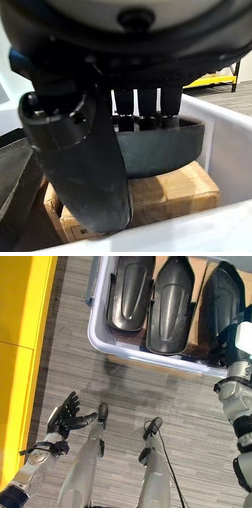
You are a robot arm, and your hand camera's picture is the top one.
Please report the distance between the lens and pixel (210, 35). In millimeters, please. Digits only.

48

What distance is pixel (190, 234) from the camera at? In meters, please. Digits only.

0.090

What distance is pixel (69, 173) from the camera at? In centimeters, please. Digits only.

6.4

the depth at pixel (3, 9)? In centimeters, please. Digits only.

4.5

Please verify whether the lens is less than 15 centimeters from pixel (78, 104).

Yes

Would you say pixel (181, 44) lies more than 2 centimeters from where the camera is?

Yes

